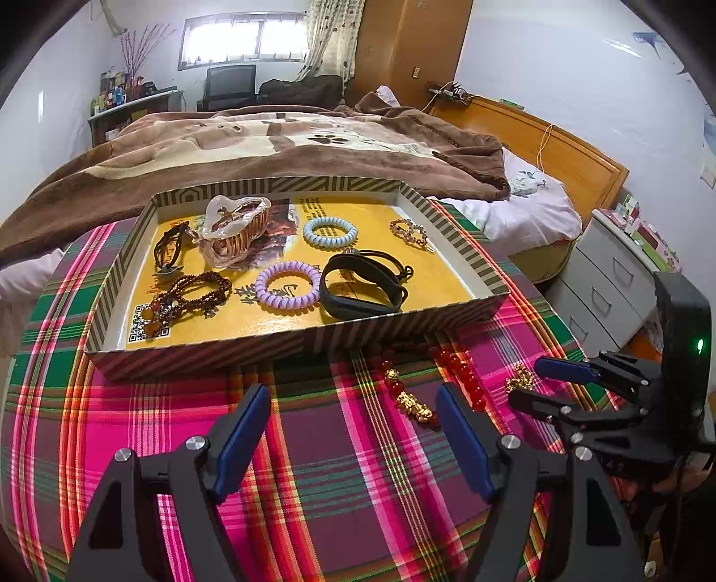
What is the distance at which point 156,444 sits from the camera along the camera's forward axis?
11.6cm

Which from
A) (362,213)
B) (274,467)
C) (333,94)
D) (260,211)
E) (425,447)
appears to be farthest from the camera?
(333,94)

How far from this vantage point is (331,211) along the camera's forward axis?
31.3cm

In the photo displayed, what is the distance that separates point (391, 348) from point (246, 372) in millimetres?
101

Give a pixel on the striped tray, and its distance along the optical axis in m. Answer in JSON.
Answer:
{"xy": [287, 347], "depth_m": 0.160}

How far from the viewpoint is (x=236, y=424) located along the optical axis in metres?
0.083

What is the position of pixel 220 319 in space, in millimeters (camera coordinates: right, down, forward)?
(-97, 4, 182)

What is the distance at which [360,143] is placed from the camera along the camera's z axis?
2.740ft

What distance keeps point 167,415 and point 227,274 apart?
126 millimetres

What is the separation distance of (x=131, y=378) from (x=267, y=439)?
10.4 centimetres

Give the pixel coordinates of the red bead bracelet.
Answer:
(452, 378)

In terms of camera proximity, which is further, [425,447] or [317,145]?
[317,145]

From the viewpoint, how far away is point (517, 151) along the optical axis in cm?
113.8

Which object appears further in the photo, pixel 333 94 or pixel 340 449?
pixel 333 94

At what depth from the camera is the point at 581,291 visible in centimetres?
74.9

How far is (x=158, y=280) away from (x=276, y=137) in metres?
0.740

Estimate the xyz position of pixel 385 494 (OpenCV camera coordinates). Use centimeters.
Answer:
(1.6, 9.9, 12.6)

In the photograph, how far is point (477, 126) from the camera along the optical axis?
133.2cm

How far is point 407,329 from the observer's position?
0.192 meters
